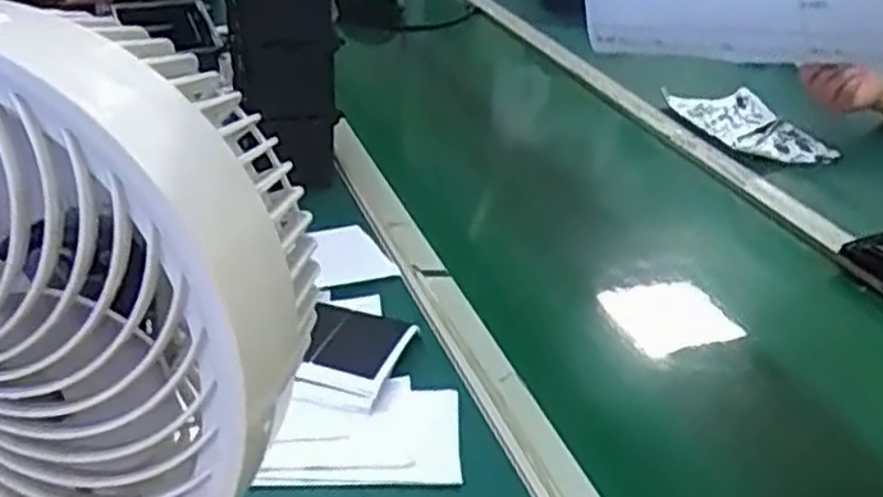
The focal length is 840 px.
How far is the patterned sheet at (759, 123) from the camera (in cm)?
118.5
